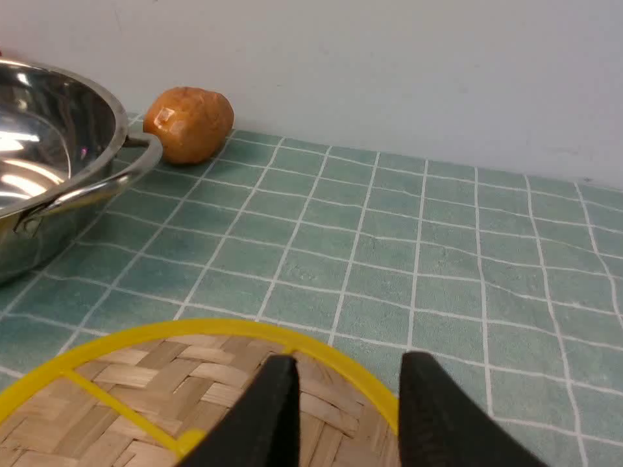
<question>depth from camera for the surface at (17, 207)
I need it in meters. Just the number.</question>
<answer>0.332</answer>
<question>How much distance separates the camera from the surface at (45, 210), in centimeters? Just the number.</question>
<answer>34.0</answer>
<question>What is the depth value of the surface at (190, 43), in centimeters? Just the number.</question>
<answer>59.1</answer>
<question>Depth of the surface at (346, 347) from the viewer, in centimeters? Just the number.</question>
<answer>36.2</answer>
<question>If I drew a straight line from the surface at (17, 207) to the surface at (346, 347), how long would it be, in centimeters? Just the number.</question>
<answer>20.5</answer>
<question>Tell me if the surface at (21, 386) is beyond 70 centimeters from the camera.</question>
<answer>No.</answer>
